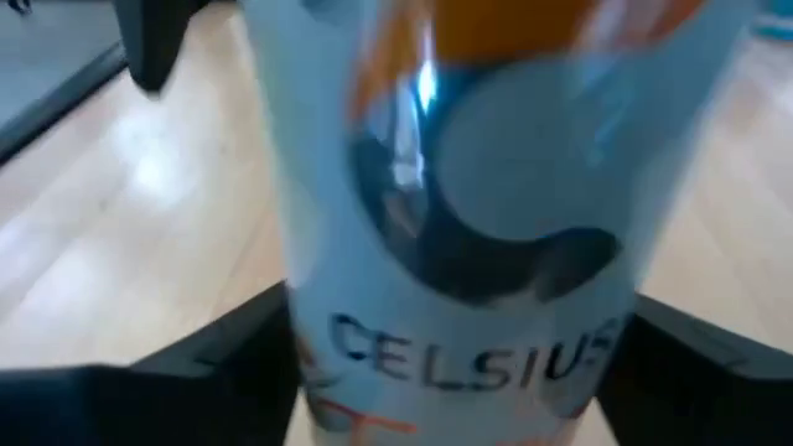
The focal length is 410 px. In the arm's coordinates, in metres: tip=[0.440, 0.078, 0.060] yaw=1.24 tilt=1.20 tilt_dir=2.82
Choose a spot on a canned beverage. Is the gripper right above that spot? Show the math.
Canned beverage: pixel (483, 122)
Going straight down, the gripper lands at: (428, 394)
Error right in the image ~ 0.001 m
Error up in the image ~ -0.026 m, after correcting for the viewing angle (in raw pixels, the point is above the landing spot)
Image right, in the arm's axes = (cos(yaw), sin(yaw)) = (cos(1.24), sin(1.24)) = (0.325, 0.946)
Image up, in the arm's axes = (-sin(yaw), cos(yaw)) = (-0.946, 0.325)
Move = error right * image right + error up * image up = 0.001 * (0.325, 0.946) + (-0.026) * (-0.946, 0.325) = (0.025, -0.008) m
Target = tip + move = (0.440, 0.078) + (0.025, -0.008) = (0.465, 0.070) m
Length of the move = sqrt(0.025**2 + (-0.008)**2) = 0.026 m
Lined up (within 0.02 m)? 0.026 >= 0.02, so no
